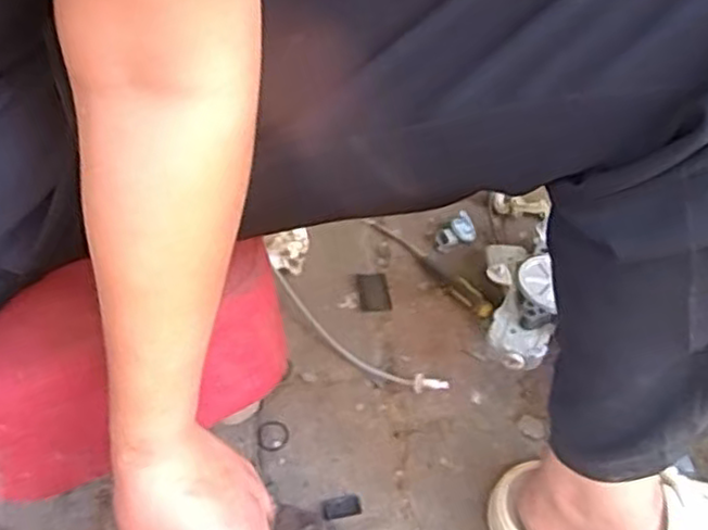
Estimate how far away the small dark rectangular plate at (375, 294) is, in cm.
72.9
